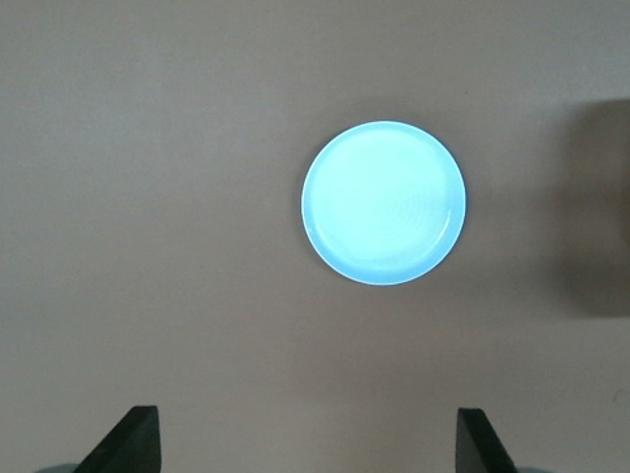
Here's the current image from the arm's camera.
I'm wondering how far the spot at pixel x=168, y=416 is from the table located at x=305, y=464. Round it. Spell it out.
nineteen centimetres

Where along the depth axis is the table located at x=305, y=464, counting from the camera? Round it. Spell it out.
sixty-four centimetres

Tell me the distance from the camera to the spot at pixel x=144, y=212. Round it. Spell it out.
sixty centimetres

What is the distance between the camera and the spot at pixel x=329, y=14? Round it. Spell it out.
fifty-six centimetres

